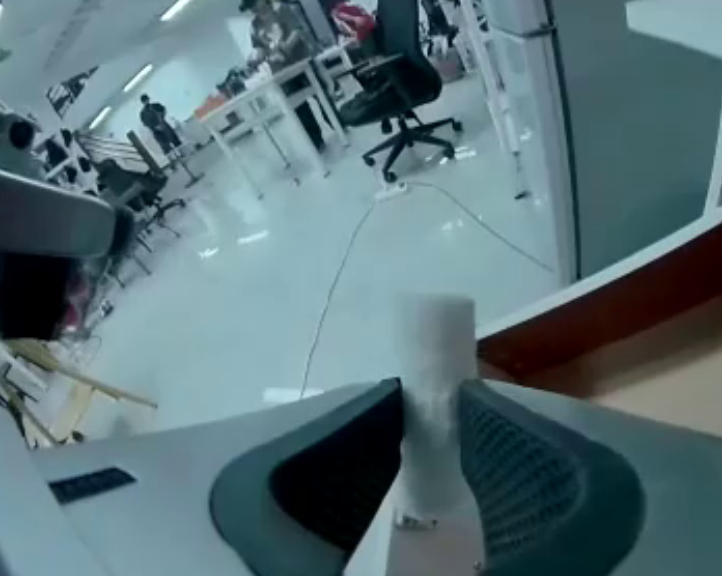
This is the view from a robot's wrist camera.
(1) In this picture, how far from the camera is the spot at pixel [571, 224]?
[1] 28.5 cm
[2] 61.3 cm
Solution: 2
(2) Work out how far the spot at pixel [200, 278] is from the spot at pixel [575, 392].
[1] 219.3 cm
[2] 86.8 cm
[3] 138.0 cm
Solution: 1
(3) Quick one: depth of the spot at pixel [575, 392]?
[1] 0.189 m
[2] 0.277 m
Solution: 2
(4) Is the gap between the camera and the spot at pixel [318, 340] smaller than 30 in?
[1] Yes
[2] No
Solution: 2
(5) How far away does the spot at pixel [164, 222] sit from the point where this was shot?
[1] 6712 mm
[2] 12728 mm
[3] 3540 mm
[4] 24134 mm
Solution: 3
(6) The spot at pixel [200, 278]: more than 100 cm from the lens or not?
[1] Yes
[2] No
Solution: 1
